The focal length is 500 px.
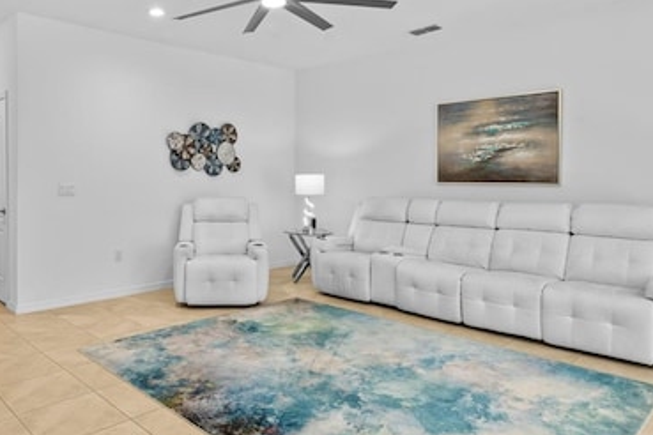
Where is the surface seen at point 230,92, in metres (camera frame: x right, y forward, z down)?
(-1.16, 5.77, -1.49)

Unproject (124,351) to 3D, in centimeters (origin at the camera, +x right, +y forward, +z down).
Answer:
(-138, 326, 91)

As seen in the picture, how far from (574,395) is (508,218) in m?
1.88

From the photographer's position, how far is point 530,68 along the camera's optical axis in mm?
4832

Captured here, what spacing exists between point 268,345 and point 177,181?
245 cm

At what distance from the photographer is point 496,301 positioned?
13.5 ft

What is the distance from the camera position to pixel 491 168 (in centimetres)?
507

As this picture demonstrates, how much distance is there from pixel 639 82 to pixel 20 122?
5.07 meters

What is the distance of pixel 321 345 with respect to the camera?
11.9 ft

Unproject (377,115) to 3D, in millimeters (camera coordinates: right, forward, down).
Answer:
(543, 5856, -1175)

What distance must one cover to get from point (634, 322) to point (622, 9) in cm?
249

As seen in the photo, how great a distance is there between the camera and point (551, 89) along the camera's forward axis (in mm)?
4724

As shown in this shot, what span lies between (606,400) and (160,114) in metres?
4.31

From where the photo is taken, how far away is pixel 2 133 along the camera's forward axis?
4125mm

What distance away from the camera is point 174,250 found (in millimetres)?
4793

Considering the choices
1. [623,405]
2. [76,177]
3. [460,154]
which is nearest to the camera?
[623,405]

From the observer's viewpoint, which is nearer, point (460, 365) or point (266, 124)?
point (460, 365)

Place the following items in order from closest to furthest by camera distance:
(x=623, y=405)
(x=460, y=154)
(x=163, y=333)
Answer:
(x=623, y=405) < (x=163, y=333) < (x=460, y=154)

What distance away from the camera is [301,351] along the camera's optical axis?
11.4 ft

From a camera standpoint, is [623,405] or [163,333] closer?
[623,405]

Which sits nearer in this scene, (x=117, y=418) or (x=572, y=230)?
(x=117, y=418)

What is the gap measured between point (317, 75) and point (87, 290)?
3816mm

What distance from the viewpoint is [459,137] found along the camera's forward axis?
525cm
